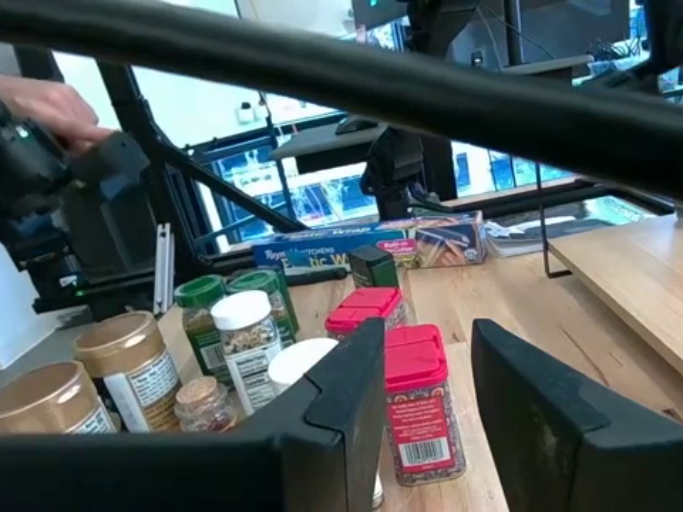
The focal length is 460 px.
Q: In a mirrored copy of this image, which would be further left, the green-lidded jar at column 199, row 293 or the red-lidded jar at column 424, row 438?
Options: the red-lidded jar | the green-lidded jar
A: the red-lidded jar
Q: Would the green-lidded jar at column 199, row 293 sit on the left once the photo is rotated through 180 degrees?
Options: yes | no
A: no
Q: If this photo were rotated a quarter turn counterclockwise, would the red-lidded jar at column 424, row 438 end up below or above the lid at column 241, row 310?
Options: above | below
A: above
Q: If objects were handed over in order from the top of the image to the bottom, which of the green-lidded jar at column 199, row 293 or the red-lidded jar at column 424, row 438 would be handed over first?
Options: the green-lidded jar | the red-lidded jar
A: the green-lidded jar
